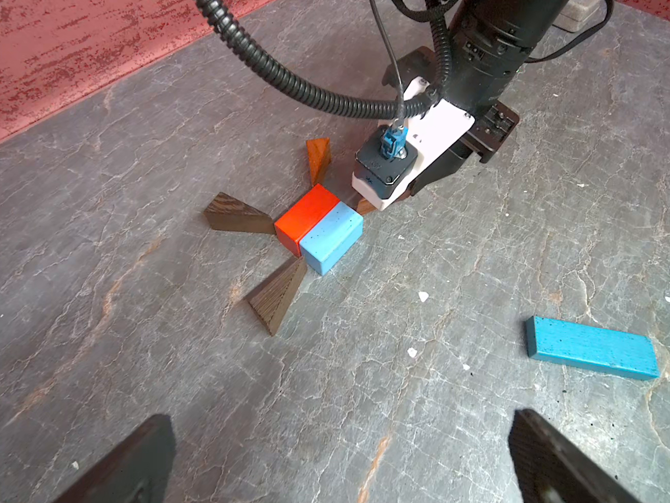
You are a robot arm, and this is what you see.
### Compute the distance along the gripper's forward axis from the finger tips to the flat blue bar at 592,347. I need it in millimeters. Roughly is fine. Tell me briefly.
About 141 mm.

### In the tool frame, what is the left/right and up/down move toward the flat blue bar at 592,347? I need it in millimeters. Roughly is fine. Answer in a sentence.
In the end effector's frame, pointing the fingers straight at the flat blue bar at 592,347 calls for a shift of 197 mm to the right and 110 mm down.

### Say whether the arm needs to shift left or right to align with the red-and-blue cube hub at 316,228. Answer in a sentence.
That's left.

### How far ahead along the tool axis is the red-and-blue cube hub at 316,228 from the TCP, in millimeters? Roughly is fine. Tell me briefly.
Approx. 217 mm.

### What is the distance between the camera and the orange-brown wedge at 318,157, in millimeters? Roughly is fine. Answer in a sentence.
I'd estimate 354 mm.

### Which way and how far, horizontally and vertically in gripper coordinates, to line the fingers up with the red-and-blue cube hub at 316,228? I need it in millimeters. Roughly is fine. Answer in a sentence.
Move the gripper 23 mm to the left and 49 mm down.

